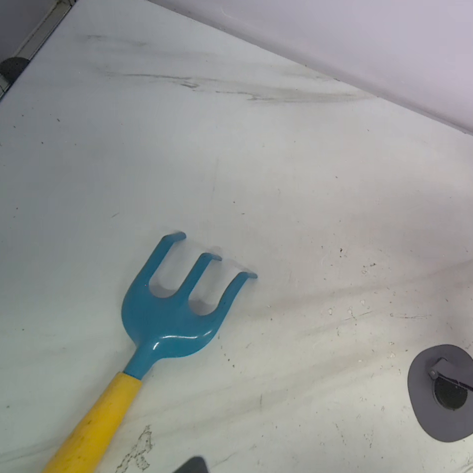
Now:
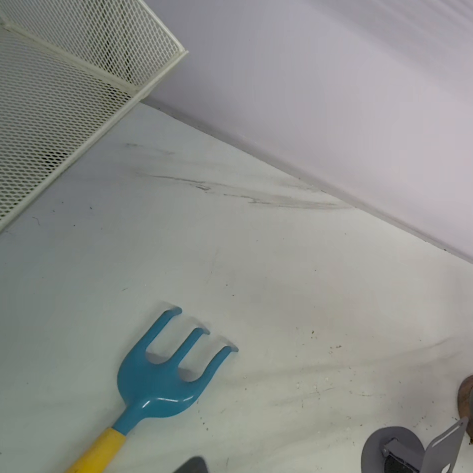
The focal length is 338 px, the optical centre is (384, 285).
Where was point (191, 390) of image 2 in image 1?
[207, 324]
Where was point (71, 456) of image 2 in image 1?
[86, 404]
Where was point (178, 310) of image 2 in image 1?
[181, 235]
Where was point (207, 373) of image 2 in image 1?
[223, 304]
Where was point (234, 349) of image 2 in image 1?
[251, 275]
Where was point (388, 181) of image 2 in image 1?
[415, 56]
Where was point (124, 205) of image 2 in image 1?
[97, 113]
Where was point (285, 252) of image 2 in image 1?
[297, 157]
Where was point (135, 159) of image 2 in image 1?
[102, 55]
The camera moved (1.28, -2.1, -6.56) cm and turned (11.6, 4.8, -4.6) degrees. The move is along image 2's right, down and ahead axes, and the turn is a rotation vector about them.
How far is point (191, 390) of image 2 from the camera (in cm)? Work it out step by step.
Match in image 1: (207, 324)
Lens distortion: small, but non-square pixels can throw off triangulation
Depth by eye ≈ 29.6 cm
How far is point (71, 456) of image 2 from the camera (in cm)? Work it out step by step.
Match in image 1: (86, 404)
Lens distortion: small, but non-square pixels can throw off triangulation
Depth by eye ≈ 25.8 cm
